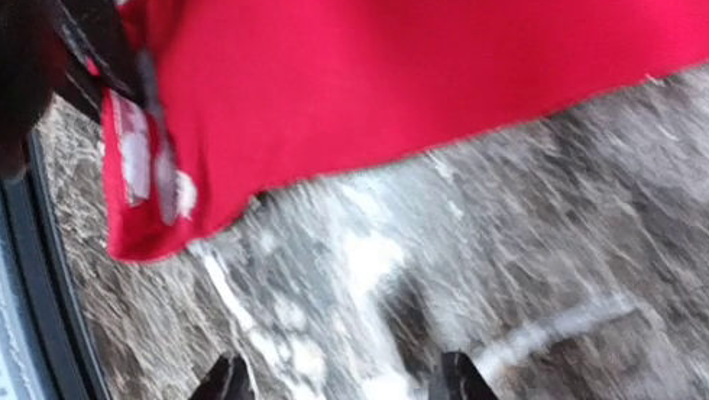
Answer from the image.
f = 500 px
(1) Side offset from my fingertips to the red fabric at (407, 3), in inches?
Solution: Roughly 0.5 inches to the right.
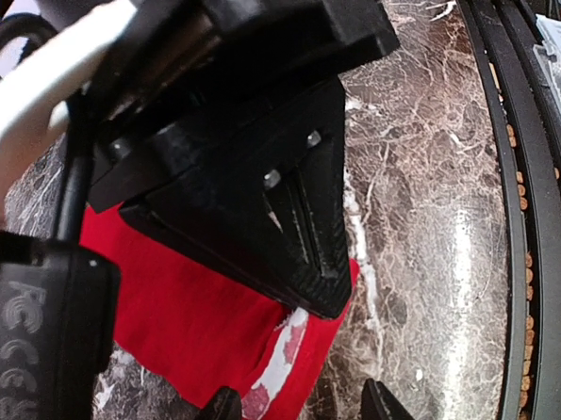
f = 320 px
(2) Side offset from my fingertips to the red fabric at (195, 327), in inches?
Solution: Roughly 2.0 inches to the left.
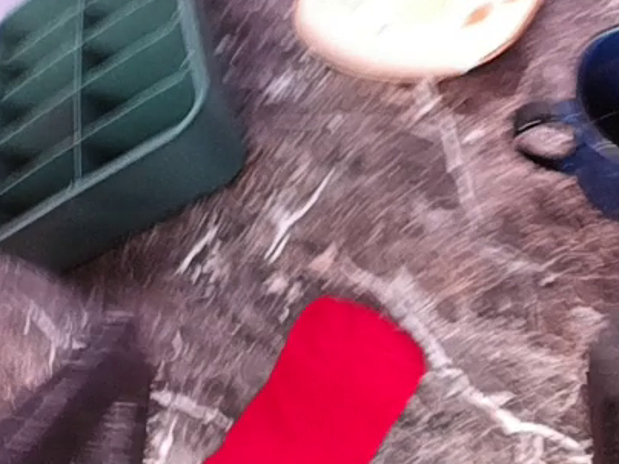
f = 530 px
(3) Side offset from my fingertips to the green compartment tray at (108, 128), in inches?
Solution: Roughly 7.6 inches to the left.
